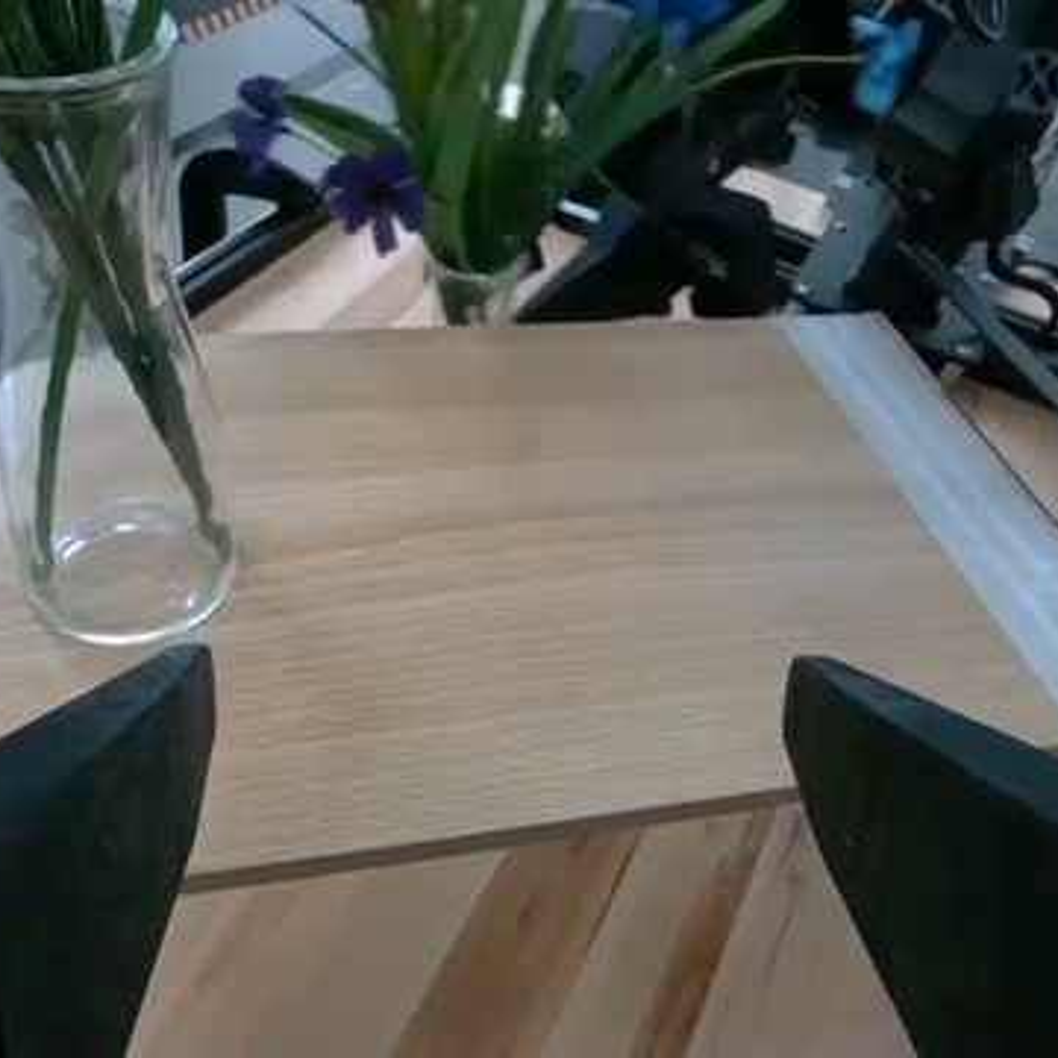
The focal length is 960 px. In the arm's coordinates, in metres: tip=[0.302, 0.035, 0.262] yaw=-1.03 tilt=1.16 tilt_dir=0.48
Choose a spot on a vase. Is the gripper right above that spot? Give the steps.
Vase: at (54, 145)
Going straight down, the gripper lands at: (408, 1054)
Gap right in the picture ≈ -0.076 m
Gap up in the picture ≈ 0.098 m
Picture right, in the arm's axes = (cos(yaw), sin(yaw)) = (cos(-1.03), sin(-1.03)) = (0.515, -0.857)
Picture up, in the arm's axes = (-sin(yaw), cos(yaw)) = (0.857, 0.515)
Move = gap right * picture right + gap up * picture up = -0.076 * (0.515, -0.857) + 0.098 * (0.857, 0.515) = (0.045, 0.116) m
New position = tip + move = (0.302, 0.035) + (0.045, 0.116) = (0.347, 0.151) m
Length of the move = sqrt(0.045^2 + 0.116^2) = 0.124 m
Lined up (within 0.02 m)? 0.124 >= 0.02, so no
